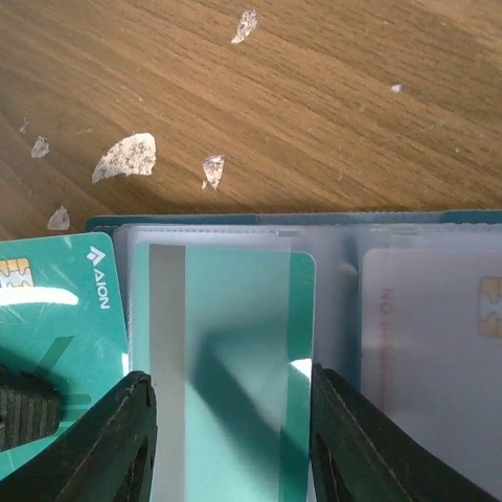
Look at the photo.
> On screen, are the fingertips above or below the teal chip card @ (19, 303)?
below
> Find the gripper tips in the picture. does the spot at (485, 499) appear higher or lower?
lower
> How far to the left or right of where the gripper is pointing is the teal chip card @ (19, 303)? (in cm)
left by 5.7 centimetres
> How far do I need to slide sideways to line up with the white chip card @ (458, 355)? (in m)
right by 0.044 metres
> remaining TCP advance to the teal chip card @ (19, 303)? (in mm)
20 millimetres
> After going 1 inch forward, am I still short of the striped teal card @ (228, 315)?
no
